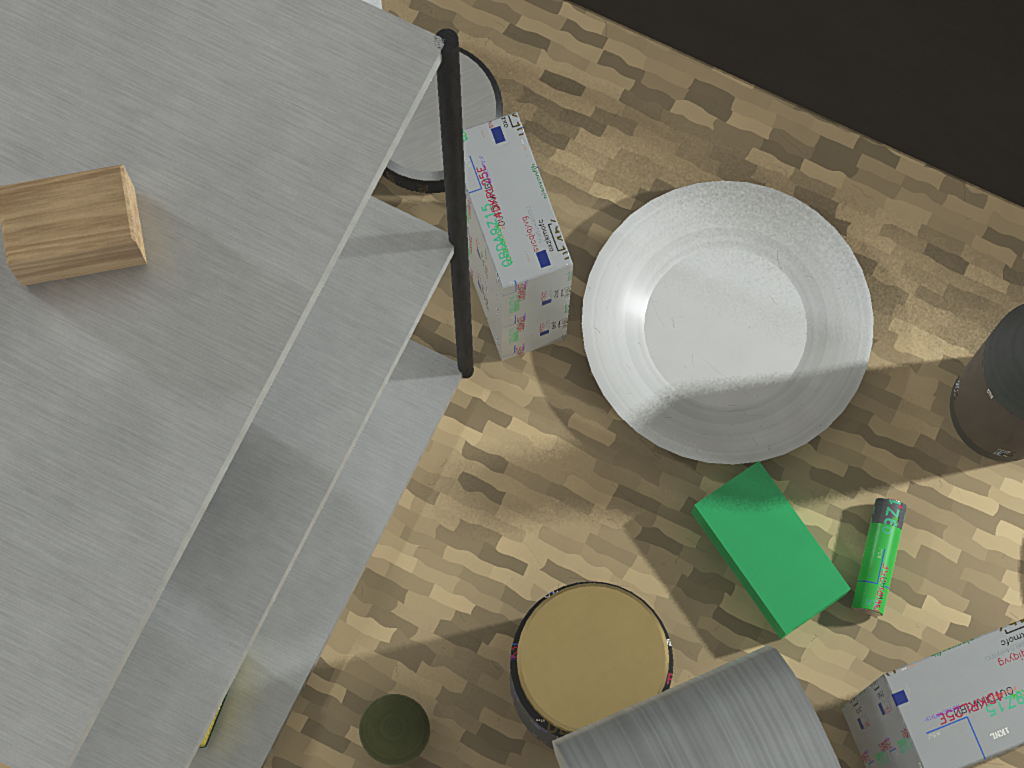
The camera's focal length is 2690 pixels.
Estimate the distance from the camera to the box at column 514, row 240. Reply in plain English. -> Relative to the camera, the box at column 514, row 240 sits at a depth of 141 centimeters.
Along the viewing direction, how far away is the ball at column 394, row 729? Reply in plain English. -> From where the picture was taken, the ball at column 394, row 729 is about 148 centimeters away.
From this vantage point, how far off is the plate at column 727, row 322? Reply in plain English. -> Relative to the camera, the plate at column 727, row 322 sits at a depth of 157 centimeters.
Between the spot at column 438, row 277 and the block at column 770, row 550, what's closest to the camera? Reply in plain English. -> Between the spot at column 438, row 277 and the block at column 770, row 550, the one closer to the camera is the spot at column 438, row 277.
